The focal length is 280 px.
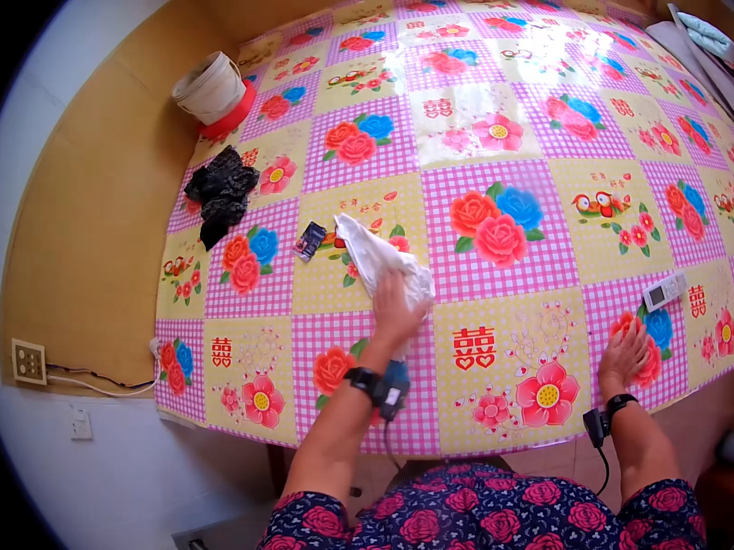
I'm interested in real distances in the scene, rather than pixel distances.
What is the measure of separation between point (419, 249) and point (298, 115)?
648 millimetres

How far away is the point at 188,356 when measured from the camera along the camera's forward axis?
27.18 inches

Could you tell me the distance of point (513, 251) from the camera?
0.505 metres

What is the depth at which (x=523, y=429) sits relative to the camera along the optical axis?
41.2 centimetres

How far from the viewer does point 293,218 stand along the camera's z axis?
69.1cm

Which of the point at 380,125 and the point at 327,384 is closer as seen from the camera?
the point at 327,384

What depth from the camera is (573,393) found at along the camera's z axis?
0.397 metres

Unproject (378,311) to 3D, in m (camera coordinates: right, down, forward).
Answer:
(0.021, 0.068, 0.524)

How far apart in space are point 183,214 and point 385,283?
81.7cm

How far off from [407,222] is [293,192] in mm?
331

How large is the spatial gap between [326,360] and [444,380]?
243 mm

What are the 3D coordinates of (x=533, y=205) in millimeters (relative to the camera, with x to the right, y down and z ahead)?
(352, -152, 515)

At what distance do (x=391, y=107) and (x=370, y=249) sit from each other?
1.465ft

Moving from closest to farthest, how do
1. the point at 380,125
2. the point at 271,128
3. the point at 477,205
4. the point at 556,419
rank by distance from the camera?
the point at 556,419 < the point at 477,205 < the point at 380,125 < the point at 271,128

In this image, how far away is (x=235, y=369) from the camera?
2.084 ft

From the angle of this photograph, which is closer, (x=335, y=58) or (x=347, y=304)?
(x=347, y=304)

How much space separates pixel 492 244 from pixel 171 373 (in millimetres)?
970

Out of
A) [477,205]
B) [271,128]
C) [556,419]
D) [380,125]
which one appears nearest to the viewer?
[556,419]

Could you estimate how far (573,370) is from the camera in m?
0.408

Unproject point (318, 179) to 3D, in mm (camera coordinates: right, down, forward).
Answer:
(-130, -245, 699)

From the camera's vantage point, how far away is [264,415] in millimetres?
582

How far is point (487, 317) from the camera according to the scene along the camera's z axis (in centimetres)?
49.1

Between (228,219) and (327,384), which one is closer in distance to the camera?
(327,384)
